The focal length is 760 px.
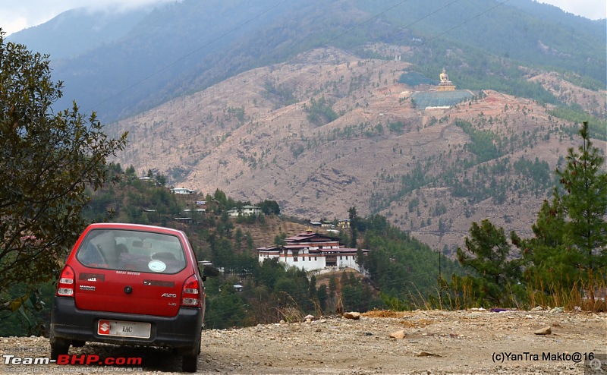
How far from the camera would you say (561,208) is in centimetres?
2170

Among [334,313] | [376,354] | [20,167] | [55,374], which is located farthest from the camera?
[334,313]

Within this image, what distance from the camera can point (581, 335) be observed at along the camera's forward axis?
10258 millimetres

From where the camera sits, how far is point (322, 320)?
1135 cm

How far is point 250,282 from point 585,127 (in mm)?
52505

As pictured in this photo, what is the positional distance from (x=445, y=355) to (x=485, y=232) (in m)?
15.6

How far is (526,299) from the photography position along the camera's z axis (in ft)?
53.0

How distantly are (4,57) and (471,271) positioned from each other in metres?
16.1

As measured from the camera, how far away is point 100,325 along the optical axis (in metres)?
7.14

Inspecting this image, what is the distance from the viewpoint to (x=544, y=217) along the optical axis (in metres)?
23.7

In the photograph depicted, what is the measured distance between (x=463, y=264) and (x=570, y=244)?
4268 millimetres

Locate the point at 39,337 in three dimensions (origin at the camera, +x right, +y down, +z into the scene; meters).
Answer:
(-3.71, 2.11, 10.63)

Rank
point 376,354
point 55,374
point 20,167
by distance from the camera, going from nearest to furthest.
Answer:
point 55,374 < point 376,354 < point 20,167

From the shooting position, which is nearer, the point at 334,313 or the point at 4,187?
the point at 4,187

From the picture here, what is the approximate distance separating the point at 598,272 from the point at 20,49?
38.0 feet

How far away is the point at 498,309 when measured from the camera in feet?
42.5

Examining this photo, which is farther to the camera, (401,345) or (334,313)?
(334,313)

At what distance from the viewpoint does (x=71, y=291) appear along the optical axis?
716 cm

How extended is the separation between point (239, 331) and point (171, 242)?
3520 mm

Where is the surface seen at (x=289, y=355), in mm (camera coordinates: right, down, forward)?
(-165, 1971, 8867)

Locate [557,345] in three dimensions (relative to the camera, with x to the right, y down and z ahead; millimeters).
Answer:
(3163, 1971, 9422)

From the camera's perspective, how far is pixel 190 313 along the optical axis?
7.30 metres

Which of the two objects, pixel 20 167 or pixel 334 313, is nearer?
pixel 20 167
